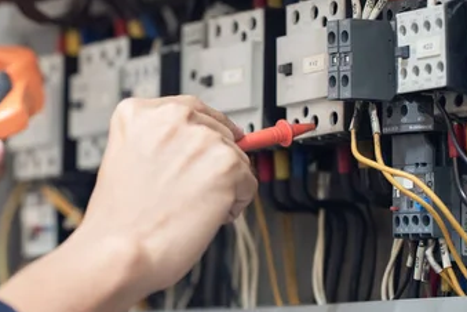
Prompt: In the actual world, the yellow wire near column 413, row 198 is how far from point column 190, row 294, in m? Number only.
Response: 0.35

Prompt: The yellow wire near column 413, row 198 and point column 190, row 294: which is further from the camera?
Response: point column 190, row 294

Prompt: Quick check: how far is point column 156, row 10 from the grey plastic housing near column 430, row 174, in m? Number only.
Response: 0.38

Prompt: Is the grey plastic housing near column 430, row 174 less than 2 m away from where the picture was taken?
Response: Yes

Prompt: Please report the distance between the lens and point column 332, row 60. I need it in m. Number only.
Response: 1.30

